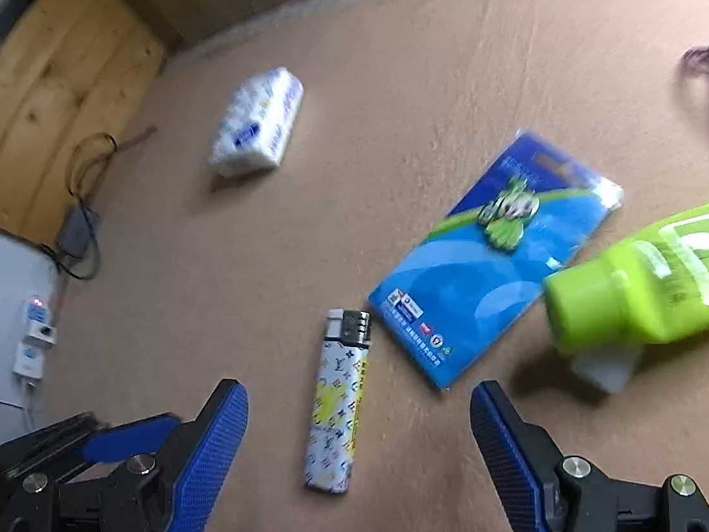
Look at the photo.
Input: Checking: how far is the lighter from my camera right now?
Output: I'd say 7.0 inches.
Input: Depth of the green tube at pixel <694, 270> from the viewer?
Output: Close to 3.5 inches.
Input: To grasp the lighter, what opening width is needed?
Output: It measures about 0.8 inches.
